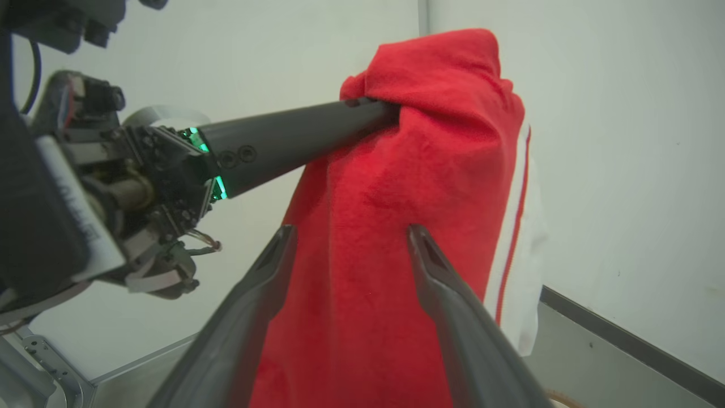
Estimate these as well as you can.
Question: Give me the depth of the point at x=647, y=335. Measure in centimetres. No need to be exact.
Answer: 49

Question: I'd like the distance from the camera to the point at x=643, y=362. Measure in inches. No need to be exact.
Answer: 20

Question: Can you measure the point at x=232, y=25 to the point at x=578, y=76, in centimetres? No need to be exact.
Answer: 66

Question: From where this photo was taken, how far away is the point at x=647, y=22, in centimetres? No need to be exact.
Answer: 36

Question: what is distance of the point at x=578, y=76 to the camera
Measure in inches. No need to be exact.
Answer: 18

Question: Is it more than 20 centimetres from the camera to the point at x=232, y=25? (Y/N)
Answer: Y

